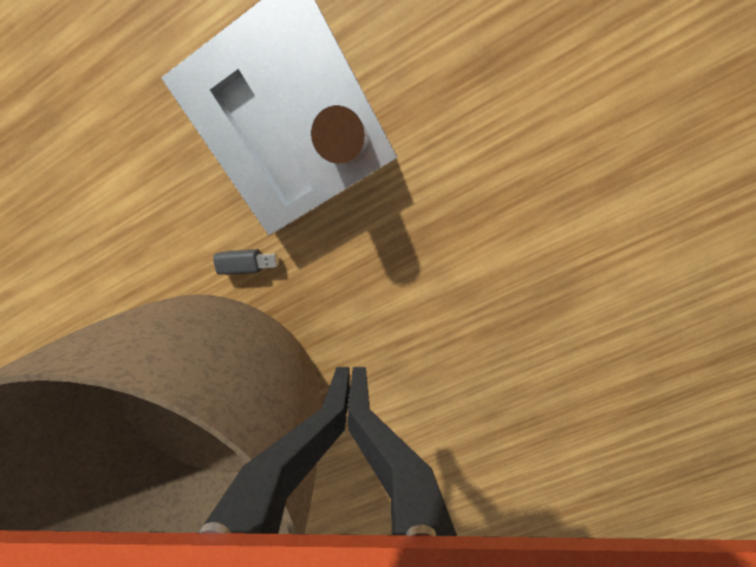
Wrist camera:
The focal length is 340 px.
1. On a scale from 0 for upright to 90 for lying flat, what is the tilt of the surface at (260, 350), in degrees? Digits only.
5
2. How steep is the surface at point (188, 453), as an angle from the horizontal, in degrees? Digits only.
0
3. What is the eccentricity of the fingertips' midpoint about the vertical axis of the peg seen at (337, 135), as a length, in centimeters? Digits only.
8.4
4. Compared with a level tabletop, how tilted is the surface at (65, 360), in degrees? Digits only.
90
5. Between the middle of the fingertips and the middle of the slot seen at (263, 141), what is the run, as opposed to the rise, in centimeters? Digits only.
10.0
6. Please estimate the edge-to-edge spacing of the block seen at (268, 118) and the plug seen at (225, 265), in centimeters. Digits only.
1.5
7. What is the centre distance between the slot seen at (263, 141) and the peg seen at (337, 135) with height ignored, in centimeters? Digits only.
4.6
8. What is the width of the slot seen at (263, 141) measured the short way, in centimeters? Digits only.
1.9
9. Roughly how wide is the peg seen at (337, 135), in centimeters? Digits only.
2.3
